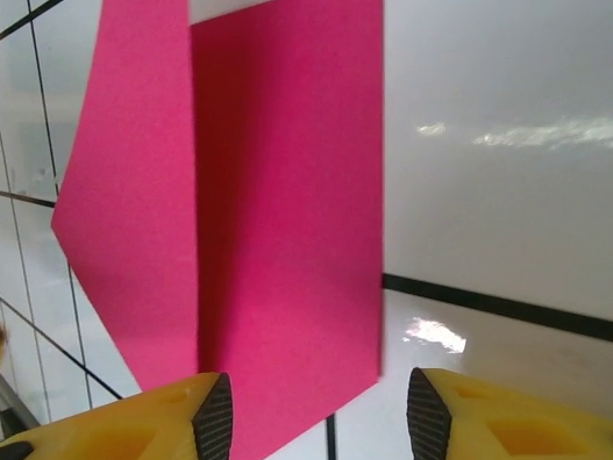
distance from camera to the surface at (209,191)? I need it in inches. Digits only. 5.8
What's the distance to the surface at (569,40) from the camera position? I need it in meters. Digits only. 0.073
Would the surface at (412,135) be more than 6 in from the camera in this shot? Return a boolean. False
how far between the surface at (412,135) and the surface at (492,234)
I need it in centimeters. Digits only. 2.6
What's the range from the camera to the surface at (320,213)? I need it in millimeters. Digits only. 117
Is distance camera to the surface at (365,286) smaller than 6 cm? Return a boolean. False
